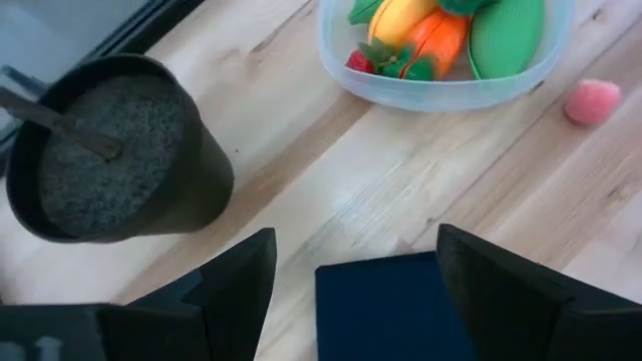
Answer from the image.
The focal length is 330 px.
Assuming x increases rightward, does the dark pot near [110, 150] have a larger x-coordinate than the image's centre pixel? Format: JSON

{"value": "no"}

To tow the dark pot near [110, 150] toward the nearer side edge of the picture, do you pull it left? Format: JSON

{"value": "yes"}

